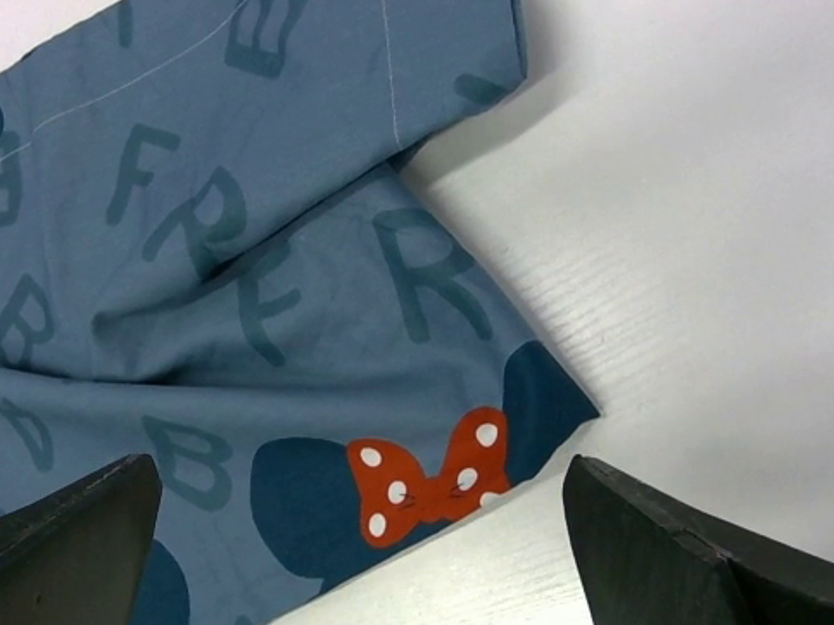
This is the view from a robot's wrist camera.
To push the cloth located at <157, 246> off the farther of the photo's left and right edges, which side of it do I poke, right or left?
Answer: left
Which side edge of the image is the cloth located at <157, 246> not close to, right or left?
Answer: right
